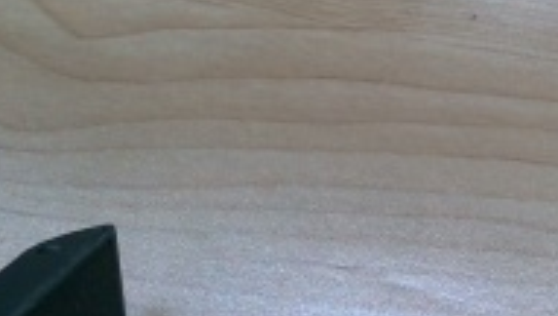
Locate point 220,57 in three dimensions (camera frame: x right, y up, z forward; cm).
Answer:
(-1.1, 2.0, 13.4)

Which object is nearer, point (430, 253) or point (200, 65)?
point (430, 253)

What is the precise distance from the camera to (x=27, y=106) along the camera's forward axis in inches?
5.14

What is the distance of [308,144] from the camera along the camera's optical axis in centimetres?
12.0

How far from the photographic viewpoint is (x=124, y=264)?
0.361ft

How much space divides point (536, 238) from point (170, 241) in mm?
63

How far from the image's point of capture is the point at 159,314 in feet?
0.342

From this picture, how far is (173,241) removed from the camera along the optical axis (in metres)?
0.111

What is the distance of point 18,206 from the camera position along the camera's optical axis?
4.65 inches

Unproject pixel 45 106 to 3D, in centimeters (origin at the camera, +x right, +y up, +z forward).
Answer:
(-4.5, 1.0, 13.0)

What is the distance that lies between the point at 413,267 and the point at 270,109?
42mm

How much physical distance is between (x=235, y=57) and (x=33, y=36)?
43mm

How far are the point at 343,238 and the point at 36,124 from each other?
0.209ft

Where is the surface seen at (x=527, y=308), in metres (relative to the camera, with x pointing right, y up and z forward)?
(0.041, -0.024, 0.099)

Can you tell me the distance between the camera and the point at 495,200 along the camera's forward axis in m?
0.110

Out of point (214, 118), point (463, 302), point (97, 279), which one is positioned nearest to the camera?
point (97, 279)

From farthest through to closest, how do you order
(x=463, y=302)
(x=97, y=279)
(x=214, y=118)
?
(x=214, y=118), (x=463, y=302), (x=97, y=279)

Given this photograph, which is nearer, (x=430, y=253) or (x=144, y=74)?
(x=430, y=253)

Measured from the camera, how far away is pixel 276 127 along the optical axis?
0.123 metres

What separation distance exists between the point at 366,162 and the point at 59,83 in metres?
0.064

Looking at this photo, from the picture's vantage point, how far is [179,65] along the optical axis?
0.133m

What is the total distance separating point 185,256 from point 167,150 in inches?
0.88

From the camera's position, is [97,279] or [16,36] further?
[16,36]
